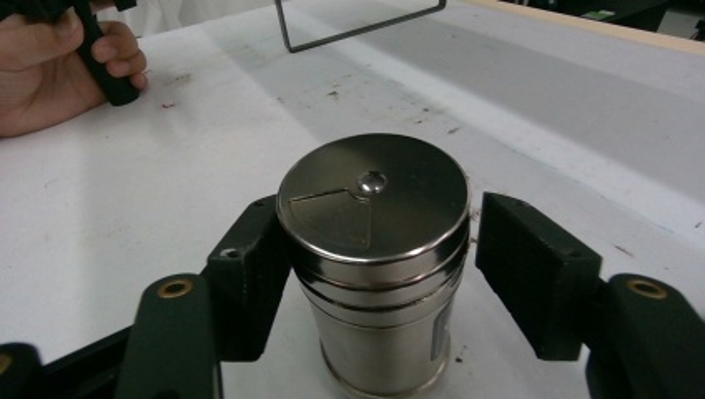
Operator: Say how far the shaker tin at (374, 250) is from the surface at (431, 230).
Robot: About 1.1 centimetres.
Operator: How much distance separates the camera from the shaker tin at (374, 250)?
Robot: I'd estimate 6.2 centimetres.
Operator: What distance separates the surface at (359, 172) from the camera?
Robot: That's 7.6 centimetres.
